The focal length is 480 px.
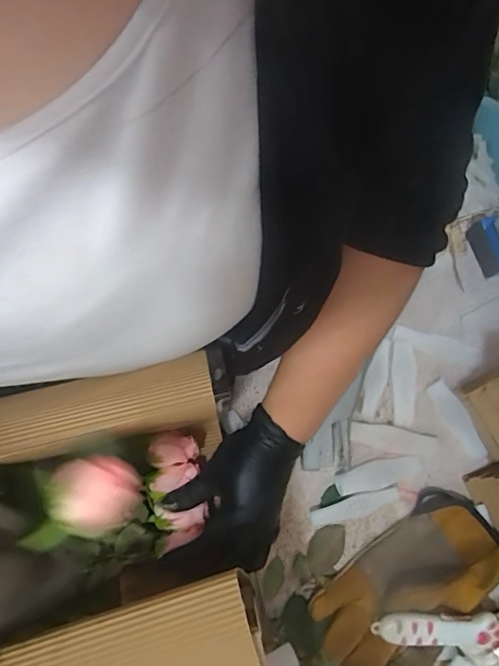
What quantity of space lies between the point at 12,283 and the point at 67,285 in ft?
0.068

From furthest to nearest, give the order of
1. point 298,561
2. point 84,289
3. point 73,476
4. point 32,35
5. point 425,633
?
point 298,561 > point 425,633 > point 73,476 > point 84,289 > point 32,35

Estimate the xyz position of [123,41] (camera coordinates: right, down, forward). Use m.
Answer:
(-0.041, -0.094, 0.152)

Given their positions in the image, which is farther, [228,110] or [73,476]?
[73,476]

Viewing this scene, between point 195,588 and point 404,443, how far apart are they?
0.939ft

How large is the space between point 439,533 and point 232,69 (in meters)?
0.469

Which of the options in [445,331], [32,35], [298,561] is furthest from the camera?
[445,331]

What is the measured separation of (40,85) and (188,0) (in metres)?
0.057

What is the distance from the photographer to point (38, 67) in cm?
15.8

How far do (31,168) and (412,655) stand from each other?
19.31 inches

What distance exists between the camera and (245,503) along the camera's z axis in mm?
368

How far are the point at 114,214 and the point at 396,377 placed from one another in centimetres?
40.3

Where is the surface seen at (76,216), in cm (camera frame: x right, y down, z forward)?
(-6.5, -4.4, 17.9)

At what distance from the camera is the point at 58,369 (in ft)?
0.769

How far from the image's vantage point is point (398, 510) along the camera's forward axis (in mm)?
482

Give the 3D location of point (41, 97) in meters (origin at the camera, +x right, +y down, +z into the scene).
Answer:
(-0.071, -0.081, 0.162)

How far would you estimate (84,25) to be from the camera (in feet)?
0.494

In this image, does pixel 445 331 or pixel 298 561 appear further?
pixel 445 331

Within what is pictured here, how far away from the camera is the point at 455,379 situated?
20.16 inches

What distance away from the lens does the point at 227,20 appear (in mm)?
149

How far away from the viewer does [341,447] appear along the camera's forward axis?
0.480 metres

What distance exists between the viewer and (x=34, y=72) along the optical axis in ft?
0.521

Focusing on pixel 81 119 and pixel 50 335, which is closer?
pixel 81 119
